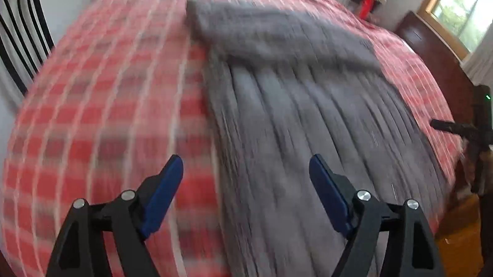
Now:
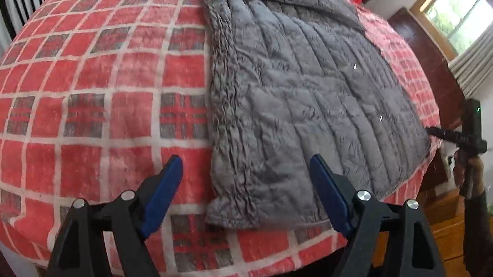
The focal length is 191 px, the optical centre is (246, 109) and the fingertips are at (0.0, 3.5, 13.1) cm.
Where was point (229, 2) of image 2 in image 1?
[234, 81]
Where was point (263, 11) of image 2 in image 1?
[273, 89]
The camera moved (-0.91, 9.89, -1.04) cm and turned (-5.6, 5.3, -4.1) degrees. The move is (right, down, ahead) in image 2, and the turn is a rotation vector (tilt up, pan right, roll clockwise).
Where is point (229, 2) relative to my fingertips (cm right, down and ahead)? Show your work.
Match in image 1: (234, 81)
Lens distortion: too large to triangulate
Estimated depth ≈ 24.1 cm
Right of the camera ≈ -2.4 cm
Down from the camera ≈ -15.3 cm
Offset = (right, down, depth) - fingertips = (-2.4, -15.3, 24.1) - (0.0, 3.5, 13.1) = (-2.4, -18.8, 11.0) cm
Would closing now pinch that exact spot? no
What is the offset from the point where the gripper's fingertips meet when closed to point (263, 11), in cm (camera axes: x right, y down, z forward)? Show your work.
Match in image 1: (273, 89)
Lens distortion: too large to triangulate
Estimated depth ≈ 25.6 cm
Right of the camera ≈ 2.5 cm
Down from the camera ≈ -14.6 cm
Offset = (right, down, depth) - fingertips = (2.5, -14.6, 25.6) - (0.0, 3.5, 13.1) = (2.5, -18.1, 12.5) cm
Would closing now pinch that exact spot? no
